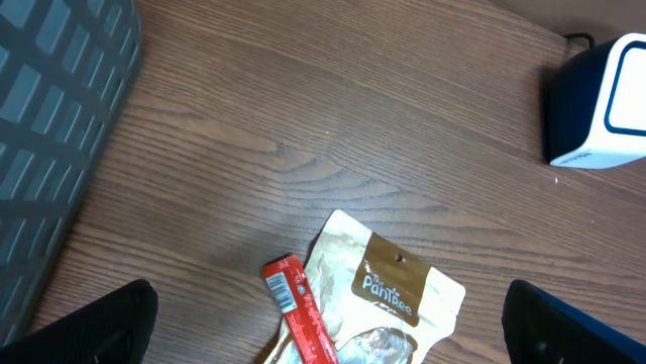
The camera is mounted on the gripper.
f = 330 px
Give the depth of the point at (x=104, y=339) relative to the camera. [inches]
~2.9 in
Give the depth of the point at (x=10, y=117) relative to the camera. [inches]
~5.8 in
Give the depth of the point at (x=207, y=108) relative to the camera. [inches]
~11.9 in
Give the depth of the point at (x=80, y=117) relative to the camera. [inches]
~8.0 in
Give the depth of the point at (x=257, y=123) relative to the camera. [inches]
~12.2 in
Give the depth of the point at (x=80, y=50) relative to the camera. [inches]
~7.2 in
